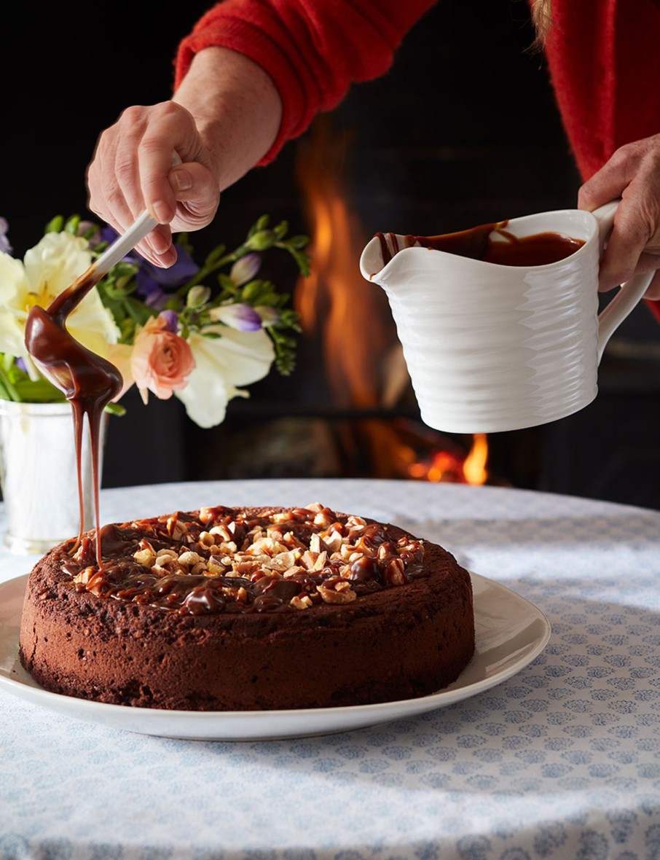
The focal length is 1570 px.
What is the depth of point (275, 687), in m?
0.747
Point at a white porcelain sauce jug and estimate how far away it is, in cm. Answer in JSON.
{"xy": [502, 318], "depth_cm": 79.9}
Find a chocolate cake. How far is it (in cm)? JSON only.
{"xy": [247, 611], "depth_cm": 75.7}
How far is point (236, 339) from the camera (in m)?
1.053
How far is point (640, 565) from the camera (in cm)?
101.8
